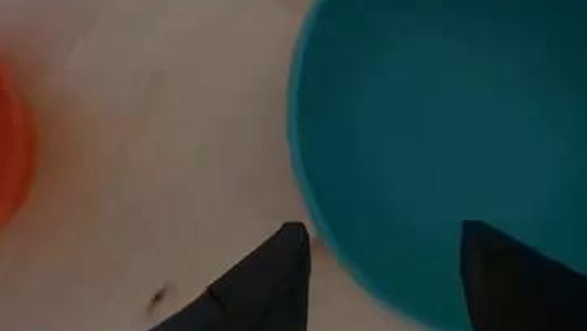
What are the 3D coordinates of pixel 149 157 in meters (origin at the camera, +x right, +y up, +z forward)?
(-0.060, 0.004, 0.230)

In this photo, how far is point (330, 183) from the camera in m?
0.20

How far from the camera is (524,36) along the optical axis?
0.21m

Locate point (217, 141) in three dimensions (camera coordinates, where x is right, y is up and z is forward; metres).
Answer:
(-0.032, 0.011, 0.232)

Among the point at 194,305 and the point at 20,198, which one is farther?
the point at 20,198

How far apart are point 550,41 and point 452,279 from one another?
0.350 ft

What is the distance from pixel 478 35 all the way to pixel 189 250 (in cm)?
15.4

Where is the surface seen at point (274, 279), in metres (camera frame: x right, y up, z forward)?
(-0.003, -0.017, 0.078)

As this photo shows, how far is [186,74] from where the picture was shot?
0.758 feet

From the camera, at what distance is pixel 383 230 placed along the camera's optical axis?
0.21 m

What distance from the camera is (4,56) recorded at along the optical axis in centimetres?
22.5

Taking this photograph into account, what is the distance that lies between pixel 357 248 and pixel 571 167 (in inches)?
4.11

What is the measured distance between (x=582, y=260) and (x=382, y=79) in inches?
4.17

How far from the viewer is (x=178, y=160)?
0.23 m

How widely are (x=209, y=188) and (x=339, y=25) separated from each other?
0.296ft

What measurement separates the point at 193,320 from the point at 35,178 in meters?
0.18

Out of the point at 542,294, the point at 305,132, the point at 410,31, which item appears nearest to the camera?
the point at 542,294

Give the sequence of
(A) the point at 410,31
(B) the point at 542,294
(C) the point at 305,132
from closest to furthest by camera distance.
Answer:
(B) the point at 542,294
(C) the point at 305,132
(A) the point at 410,31

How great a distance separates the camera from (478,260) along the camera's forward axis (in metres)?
0.09

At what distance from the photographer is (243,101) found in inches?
9.17

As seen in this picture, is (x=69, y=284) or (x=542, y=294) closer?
(x=542, y=294)

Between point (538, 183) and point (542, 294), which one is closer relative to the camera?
point (542, 294)

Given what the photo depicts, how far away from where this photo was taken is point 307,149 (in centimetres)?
17.8
